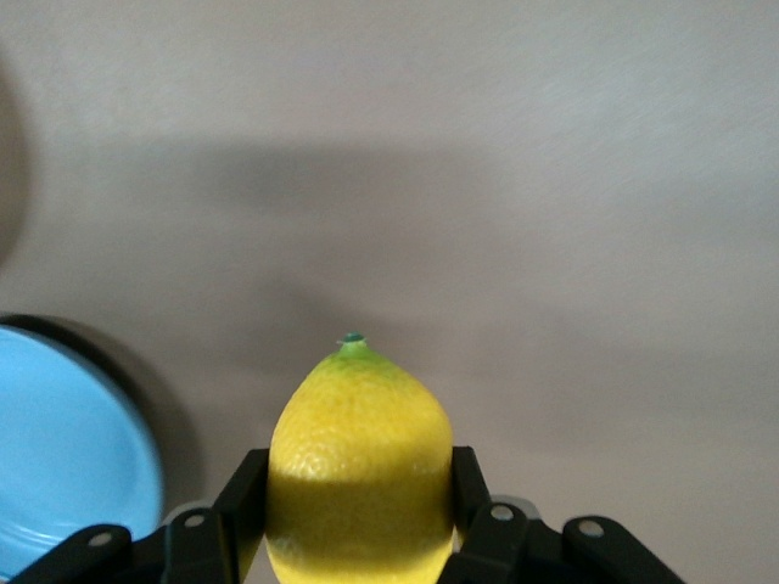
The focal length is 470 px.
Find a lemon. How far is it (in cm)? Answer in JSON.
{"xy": [360, 443], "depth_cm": 13.2}
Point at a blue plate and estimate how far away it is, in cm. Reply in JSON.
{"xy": [79, 459], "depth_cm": 32.0}
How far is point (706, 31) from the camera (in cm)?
20.4
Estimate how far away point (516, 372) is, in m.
0.265
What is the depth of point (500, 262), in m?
0.247
